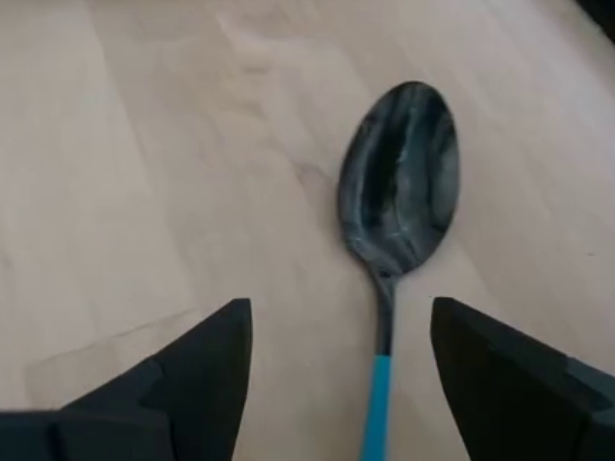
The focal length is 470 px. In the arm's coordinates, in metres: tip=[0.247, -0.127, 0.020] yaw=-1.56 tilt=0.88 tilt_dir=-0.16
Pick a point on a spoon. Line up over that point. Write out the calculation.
Spoon: at (398, 170)
Spot straight below the gripper: (314, 345)
Gap right in the image ≈ 0.022 m
Gap up in the image ≈ 0.049 m
Image right, in the arm's axes = (cos(yaw), sin(yaw)) = (cos(-1.56), sin(-1.56)) = (0.011, -1.000)
Image up, in the arm's axes = (-sin(yaw), cos(yaw)) = (1.000, 0.011)
Move = gap right × image right + gap up × image up = 0.022 × (0.011, -1.000) + 0.049 × (1.000, 0.011) = (0.049, -0.021) m
Goal = tip + move = (0.247, -0.127) + (0.049, -0.021) = (0.296, -0.148) m
Distance to move = √(0.049² + (-0.021)²) = 0.053 m
Lined up before moving (within 0.02 m)? 0.053 ≥ 0.02, so no
